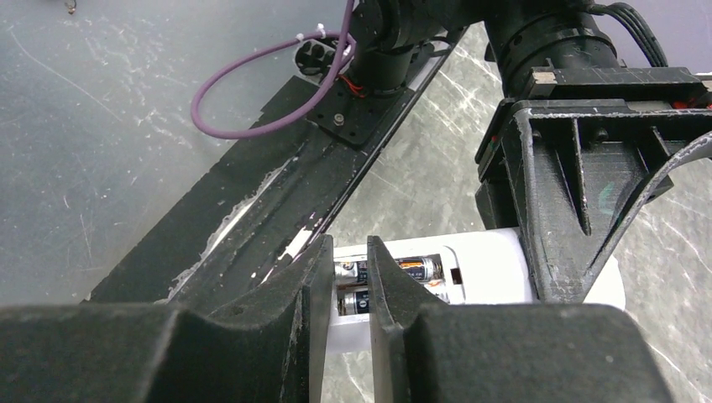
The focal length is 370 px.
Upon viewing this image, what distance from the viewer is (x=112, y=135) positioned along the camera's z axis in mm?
354

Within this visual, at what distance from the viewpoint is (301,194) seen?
13.88 inches

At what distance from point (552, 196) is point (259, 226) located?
250 mm

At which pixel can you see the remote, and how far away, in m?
(495, 269), 0.147 m

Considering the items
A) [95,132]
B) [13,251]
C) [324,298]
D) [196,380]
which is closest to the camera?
[196,380]

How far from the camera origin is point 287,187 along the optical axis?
13.89 inches

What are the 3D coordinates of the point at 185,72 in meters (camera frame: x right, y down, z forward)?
(-0.197, -0.141, 0.402)

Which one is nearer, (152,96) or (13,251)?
(13,251)

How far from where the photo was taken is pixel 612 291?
0.15m

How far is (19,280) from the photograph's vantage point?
282 millimetres

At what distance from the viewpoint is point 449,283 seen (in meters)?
0.15

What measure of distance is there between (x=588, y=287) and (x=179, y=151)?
352mm

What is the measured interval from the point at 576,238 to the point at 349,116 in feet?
0.95

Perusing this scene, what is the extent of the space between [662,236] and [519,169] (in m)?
0.35

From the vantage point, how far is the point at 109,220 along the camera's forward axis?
313 mm

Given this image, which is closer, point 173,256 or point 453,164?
point 173,256

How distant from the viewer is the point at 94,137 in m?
0.35

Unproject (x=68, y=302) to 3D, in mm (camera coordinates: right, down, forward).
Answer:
(-227, 79, 278)
